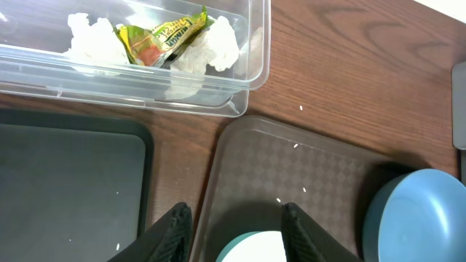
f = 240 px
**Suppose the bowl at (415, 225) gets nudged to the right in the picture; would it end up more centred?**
No

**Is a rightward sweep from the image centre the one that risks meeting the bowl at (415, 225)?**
Yes

